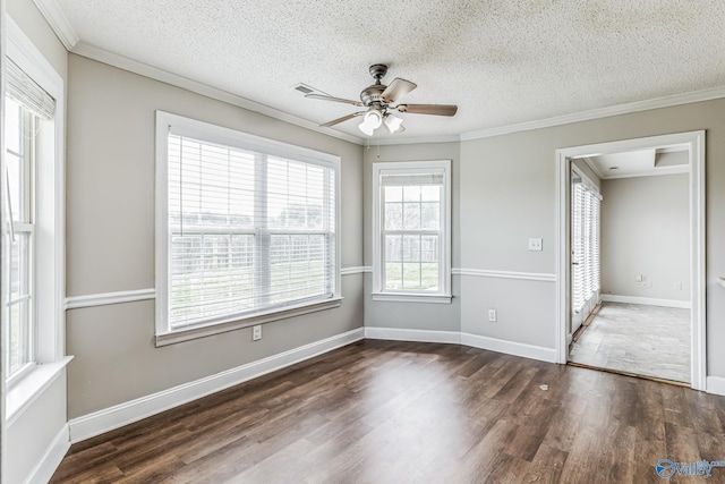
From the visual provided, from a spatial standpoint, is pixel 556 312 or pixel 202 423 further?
pixel 556 312

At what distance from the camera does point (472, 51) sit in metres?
2.43

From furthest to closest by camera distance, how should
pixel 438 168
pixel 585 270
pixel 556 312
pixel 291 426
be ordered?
1. pixel 585 270
2. pixel 438 168
3. pixel 556 312
4. pixel 291 426

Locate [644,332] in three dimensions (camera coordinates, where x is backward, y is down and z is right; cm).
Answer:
(-495, 116, 360)

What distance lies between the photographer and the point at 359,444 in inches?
91.8

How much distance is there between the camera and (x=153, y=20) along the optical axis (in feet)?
6.94

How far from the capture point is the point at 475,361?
385cm

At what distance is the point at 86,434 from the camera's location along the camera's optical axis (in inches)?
93.6

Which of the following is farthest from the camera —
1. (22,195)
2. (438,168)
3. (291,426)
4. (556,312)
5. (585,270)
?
(585,270)

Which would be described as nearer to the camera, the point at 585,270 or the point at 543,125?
the point at 543,125

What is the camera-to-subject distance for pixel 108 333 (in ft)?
8.16

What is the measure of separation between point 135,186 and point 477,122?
314 centimetres

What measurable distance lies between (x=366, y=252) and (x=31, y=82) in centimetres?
335

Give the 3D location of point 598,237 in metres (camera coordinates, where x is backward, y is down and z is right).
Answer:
(-6.80, -0.08, 4.15)

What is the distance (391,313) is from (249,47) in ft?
10.5

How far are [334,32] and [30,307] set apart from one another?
2258mm

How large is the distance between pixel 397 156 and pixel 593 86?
2096 mm

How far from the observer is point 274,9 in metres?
2.00

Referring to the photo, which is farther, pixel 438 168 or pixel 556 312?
pixel 438 168

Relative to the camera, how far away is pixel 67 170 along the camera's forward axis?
230 centimetres

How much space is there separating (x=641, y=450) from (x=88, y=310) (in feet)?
11.3

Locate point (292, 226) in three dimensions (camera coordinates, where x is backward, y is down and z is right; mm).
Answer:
(-3775, -155, -680)

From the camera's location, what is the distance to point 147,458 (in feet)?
7.16
